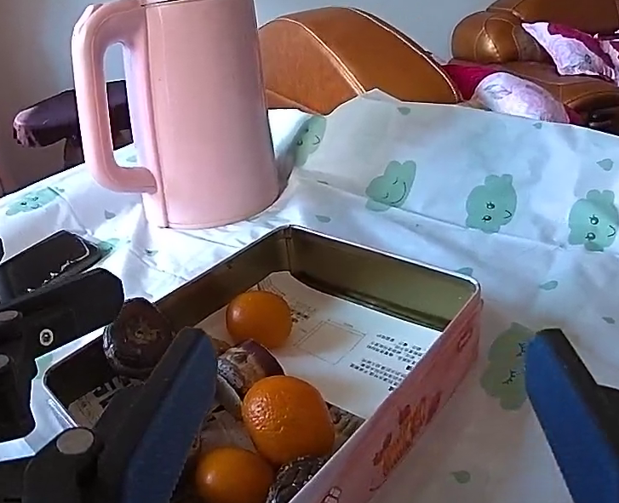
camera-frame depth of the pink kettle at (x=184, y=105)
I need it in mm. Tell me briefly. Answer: I'd say 425 millimeters.
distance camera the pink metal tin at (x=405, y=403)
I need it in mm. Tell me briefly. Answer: Close to 223 millimeters.
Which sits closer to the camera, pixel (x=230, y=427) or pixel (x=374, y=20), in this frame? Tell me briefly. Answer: Going with pixel (x=230, y=427).
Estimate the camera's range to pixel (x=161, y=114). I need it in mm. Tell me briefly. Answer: I'd estimate 426 millimeters.
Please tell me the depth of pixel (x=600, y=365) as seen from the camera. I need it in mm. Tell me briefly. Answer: Approximately 263 millimeters.
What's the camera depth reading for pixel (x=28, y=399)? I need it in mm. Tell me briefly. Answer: Roughly 111 millimeters.
